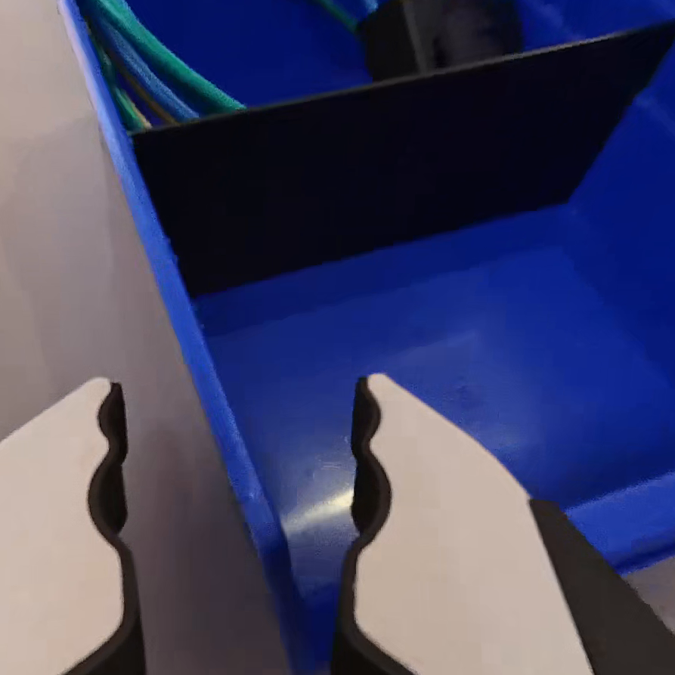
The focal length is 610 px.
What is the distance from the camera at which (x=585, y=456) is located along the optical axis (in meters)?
0.224

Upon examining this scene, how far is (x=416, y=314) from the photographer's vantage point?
0.831 ft

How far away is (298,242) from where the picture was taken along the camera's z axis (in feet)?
0.793

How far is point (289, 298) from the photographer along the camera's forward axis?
0.817 ft

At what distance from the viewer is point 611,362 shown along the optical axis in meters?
0.252

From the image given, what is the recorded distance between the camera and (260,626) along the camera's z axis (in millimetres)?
171

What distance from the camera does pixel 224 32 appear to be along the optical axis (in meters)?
0.306

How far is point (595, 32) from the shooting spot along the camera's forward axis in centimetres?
27.8

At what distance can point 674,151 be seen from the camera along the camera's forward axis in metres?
0.255
